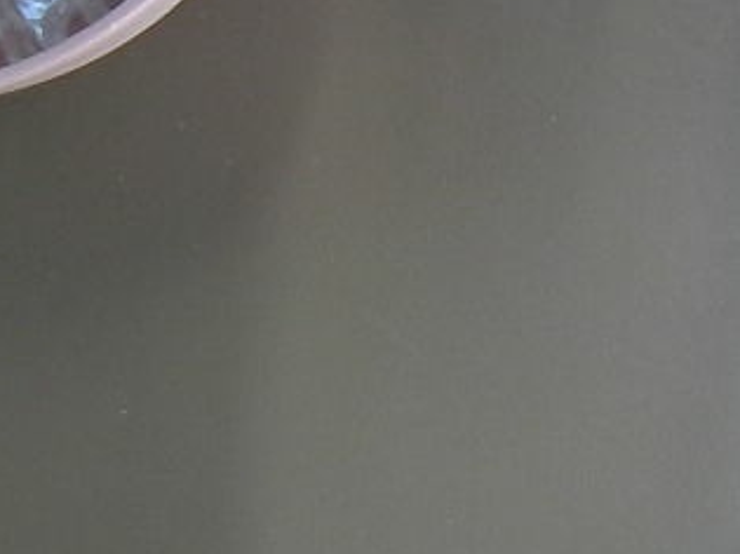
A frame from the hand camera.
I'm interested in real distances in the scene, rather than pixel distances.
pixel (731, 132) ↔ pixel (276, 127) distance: 5 in
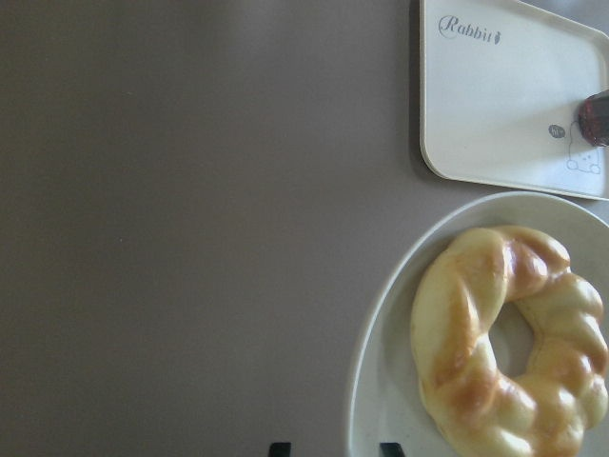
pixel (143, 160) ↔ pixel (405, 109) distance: 10 in
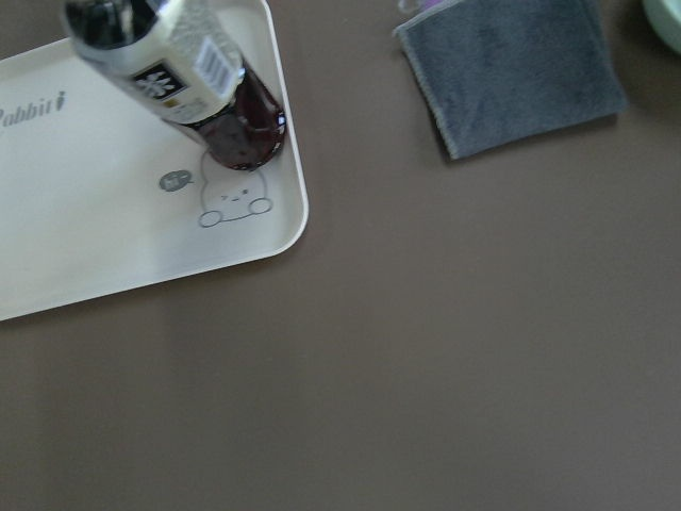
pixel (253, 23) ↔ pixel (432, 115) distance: 6 in
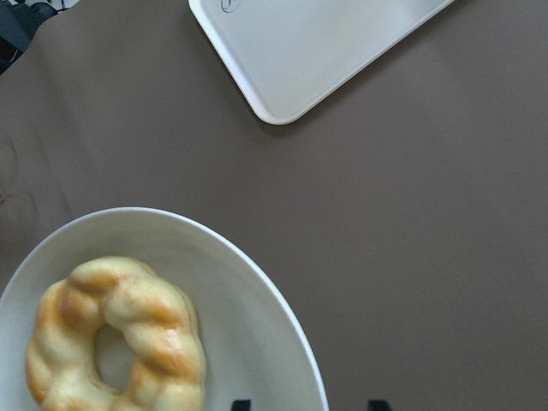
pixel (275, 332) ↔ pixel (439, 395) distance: 10 in
